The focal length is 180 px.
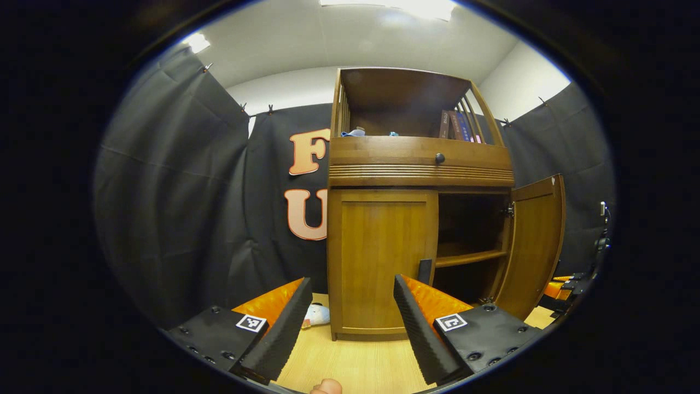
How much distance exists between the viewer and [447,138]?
0.62 meters

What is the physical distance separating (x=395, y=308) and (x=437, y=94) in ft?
3.36

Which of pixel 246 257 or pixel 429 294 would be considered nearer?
pixel 429 294

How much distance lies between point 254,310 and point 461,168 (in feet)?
1.71

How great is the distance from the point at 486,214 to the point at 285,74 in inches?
107.66

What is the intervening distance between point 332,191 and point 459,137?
2.074 feet

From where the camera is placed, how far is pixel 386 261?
0.41 m

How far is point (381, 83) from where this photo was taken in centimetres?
64.1

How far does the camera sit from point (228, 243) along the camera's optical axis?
77.9 centimetres

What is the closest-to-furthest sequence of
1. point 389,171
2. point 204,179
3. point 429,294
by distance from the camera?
point 429,294 → point 389,171 → point 204,179

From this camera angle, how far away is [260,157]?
3.388ft

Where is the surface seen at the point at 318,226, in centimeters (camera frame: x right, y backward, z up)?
(-16.8, -91.6, -16.6)

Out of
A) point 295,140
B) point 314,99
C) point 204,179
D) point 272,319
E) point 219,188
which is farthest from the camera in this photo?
point 314,99

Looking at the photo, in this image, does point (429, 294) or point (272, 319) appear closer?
point (272, 319)

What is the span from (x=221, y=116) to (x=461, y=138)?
1305mm

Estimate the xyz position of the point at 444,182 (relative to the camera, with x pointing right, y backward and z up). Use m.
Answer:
(0.244, -0.404, 0.050)

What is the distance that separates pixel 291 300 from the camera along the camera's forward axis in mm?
100

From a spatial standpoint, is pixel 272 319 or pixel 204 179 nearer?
pixel 272 319

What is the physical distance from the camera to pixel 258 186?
1.00 m

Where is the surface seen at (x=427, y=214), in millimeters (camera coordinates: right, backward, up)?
(199, -417, -44)

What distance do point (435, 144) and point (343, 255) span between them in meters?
0.42

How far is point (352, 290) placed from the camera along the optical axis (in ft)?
1.35

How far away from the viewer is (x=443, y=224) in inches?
29.44
